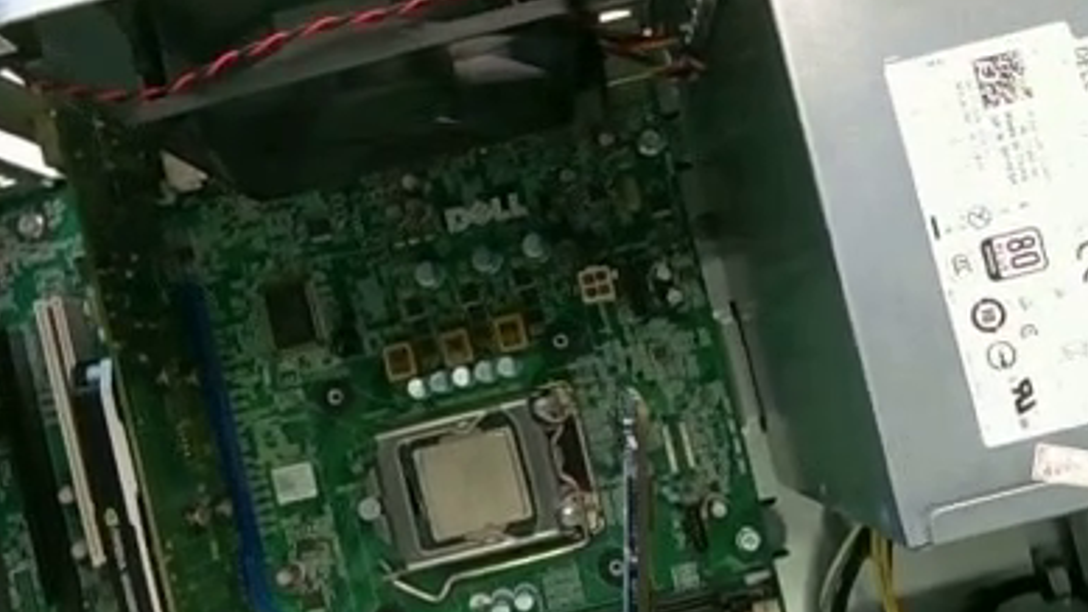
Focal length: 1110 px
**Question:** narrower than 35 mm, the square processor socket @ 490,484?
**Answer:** No.

